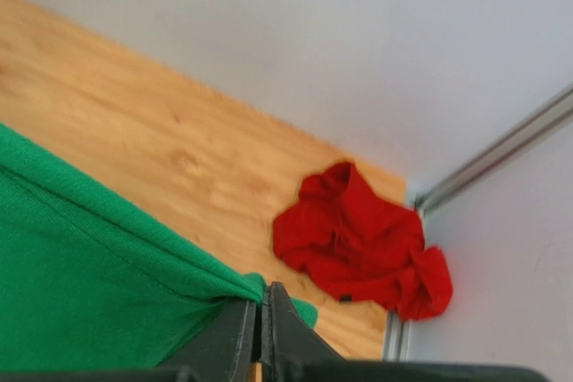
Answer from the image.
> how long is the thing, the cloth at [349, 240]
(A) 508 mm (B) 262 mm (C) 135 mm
(B) 262 mm
